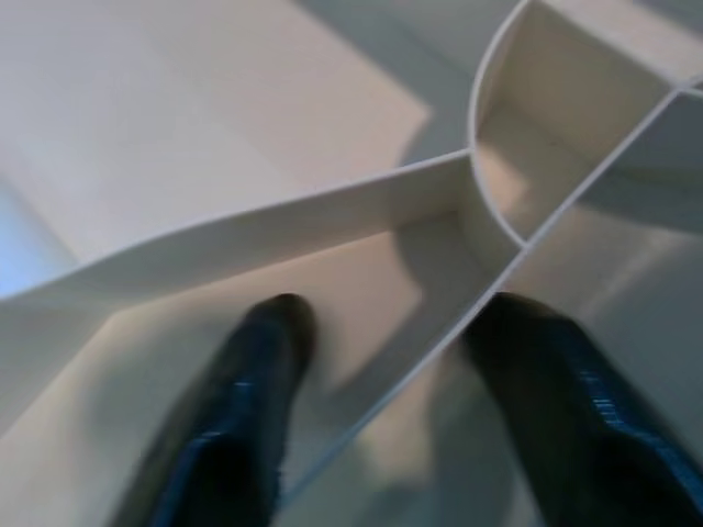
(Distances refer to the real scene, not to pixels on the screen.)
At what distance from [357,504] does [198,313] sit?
6.0 cm

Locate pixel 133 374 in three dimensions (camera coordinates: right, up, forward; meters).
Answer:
(-0.056, -0.029, 0.113)

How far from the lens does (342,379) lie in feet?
0.340

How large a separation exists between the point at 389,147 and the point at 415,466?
0.080 m

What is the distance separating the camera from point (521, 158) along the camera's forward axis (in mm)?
115

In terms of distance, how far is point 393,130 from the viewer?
0.127 meters

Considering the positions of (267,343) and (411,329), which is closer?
(267,343)

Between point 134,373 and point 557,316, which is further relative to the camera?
point 134,373

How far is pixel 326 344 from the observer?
0.354ft

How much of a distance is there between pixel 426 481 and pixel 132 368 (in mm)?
77

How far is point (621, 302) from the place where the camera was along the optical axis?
0.102 meters

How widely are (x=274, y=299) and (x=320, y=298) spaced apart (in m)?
0.021

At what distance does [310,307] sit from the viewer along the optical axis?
0.105m

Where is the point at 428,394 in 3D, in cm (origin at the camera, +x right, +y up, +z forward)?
(1.7, -3.1, 10.2)

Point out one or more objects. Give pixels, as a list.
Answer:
- thin rib (401, 388)

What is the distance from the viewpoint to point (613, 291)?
0.104 m

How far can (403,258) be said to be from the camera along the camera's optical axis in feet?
0.375

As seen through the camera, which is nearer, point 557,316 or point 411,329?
point 557,316
